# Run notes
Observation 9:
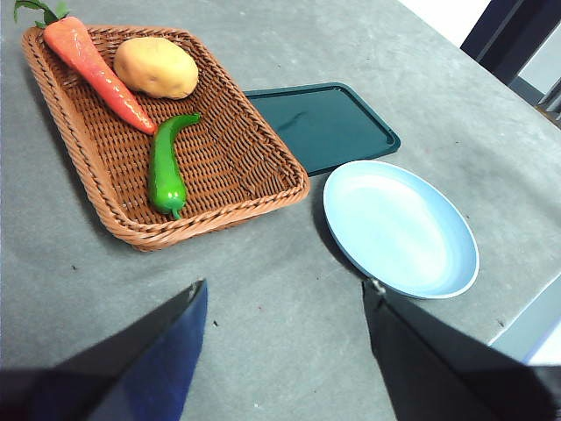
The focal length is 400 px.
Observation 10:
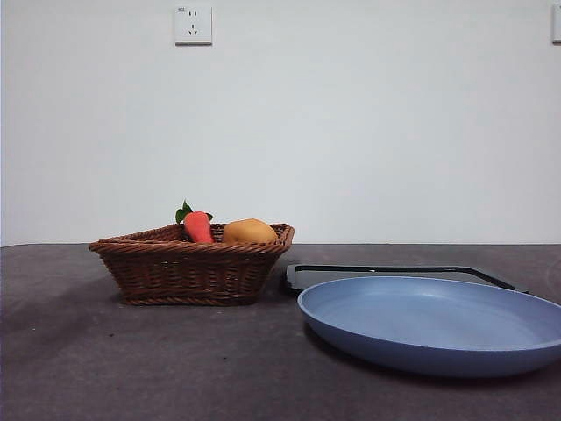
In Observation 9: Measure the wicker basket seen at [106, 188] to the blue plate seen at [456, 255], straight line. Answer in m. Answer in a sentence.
The direct distance between the wicker basket seen at [106, 188] and the blue plate seen at [456, 255] works out to 0.398 meters.
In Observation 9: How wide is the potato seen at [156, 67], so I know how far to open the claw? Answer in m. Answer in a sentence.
The true width of the potato seen at [156, 67] is 0.065 meters.
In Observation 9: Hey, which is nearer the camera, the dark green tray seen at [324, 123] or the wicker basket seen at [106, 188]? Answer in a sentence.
Between the dark green tray seen at [324, 123] and the wicker basket seen at [106, 188], the lens is nearest to the wicker basket.
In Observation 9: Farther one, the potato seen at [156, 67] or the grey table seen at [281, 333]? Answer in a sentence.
From the camera's viewpoint, the farther of the potato seen at [156, 67] and the grey table seen at [281, 333] is the potato.
